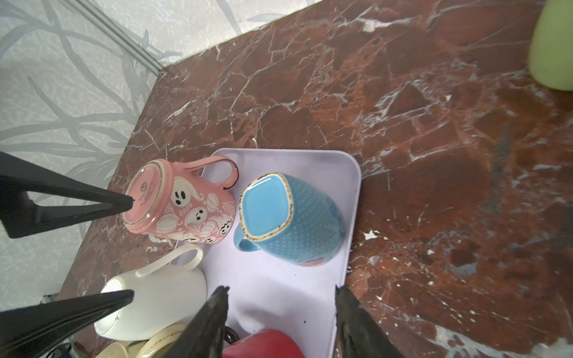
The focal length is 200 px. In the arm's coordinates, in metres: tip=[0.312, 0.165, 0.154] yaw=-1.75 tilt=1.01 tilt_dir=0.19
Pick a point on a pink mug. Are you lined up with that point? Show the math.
Pink mug: at (186, 204)
Spot straight below the gripper: (346, 288)
Error right in the picture ≈ -0.153 m
Error up in the picture ≈ 0.084 m
Picture right, in the arm's axes = (cos(yaw), sin(yaw)) = (cos(-1.75), sin(-1.75)) = (-0.178, -0.984)
Picture up, in the arm's axes = (-sin(yaw), cos(yaw)) = (0.984, -0.178)
Move = error right × picture right + error up × picture up = -0.153 × (-0.178, -0.984) + 0.084 × (0.984, -0.178) = (0.110, 0.136) m
Target = tip + move = (0.312, 0.165) + (0.110, 0.136) = (0.422, 0.301) m
Length of the move = √(0.110² + 0.136²) = 0.175 m
Lined up (within 0.02 m)? 0.175 ≥ 0.02, so no
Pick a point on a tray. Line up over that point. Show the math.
Tray: at (348, 191)
Spot straight below the gripper: (346, 288)
Error right in the picture ≈ 0.017 m
Error up in the picture ≈ 0.095 m
Picture right, in the arm's axes = (cos(yaw), sin(yaw)) = (cos(-1.75), sin(-1.75)) = (-0.178, -0.984)
Picture up, in the arm's axes = (-sin(yaw), cos(yaw)) = (0.984, -0.178)
Move = error right × picture right + error up × picture up = 0.017 × (-0.178, -0.984) + 0.095 × (0.984, -0.178) = (0.090, -0.034) m
Target = tip + move = (0.312, 0.165) + (0.090, -0.034) = (0.402, 0.131) m
Length of the move = √(0.090² + (-0.034)²) = 0.096 m
Already lined up (within 0.02 m)? 0.096 ≥ 0.02, so no
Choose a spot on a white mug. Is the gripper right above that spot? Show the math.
White mug: at (161, 297)
Spot straight below the gripper: (346, 288)
Error right in the picture ≈ -0.200 m
Error up in the picture ≈ -0.009 m
Picture right, in the arm's axes = (cos(yaw), sin(yaw)) = (cos(-1.75), sin(-1.75)) = (-0.178, -0.984)
Picture up, in the arm's axes = (-sin(yaw), cos(yaw)) = (0.984, -0.178)
Move = error right × picture right + error up × picture up = -0.200 × (-0.178, -0.984) + (-0.009) × (0.984, -0.178) = (0.027, 0.198) m
Target = tip + move = (0.312, 0.165) + (0.027, 0.198) = (0.339, 0.363) m
Length of the move = √(0.027² + 0.198²) = 0.200 m
Lined up (within 0.02 m)? 0.200 ≥ 0.02, so no
